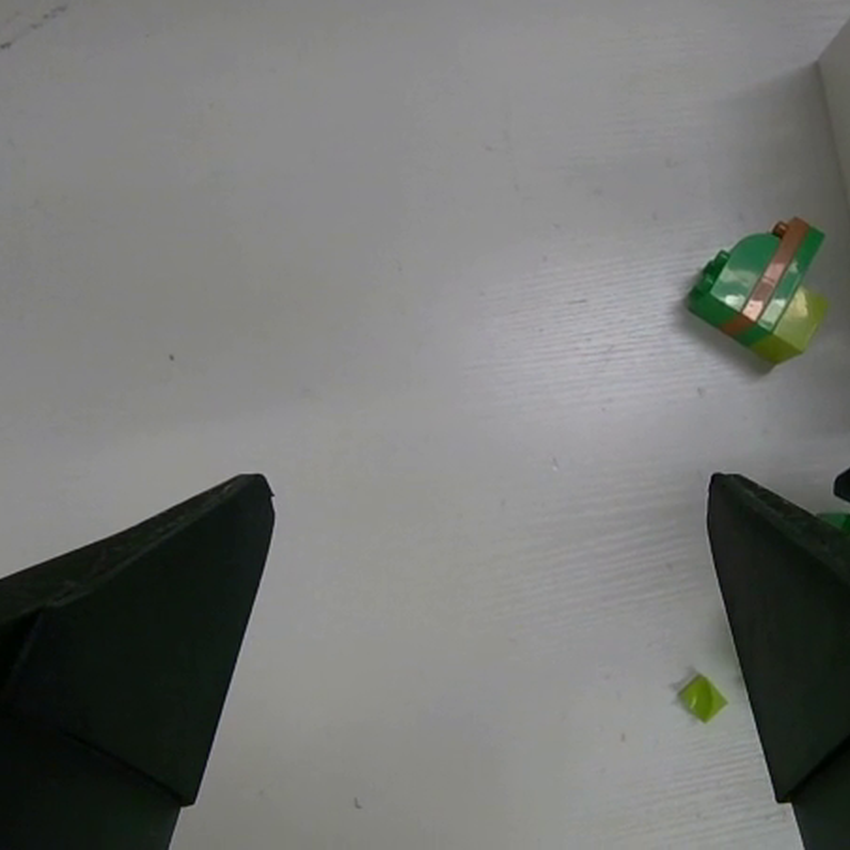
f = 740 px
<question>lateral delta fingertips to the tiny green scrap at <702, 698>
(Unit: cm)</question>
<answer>right by 10.1 centimeters</answer>
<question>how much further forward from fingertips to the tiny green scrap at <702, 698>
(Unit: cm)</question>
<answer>3.7 centimeters</answer>
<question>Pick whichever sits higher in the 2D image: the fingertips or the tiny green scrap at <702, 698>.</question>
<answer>the fingertips</answer>
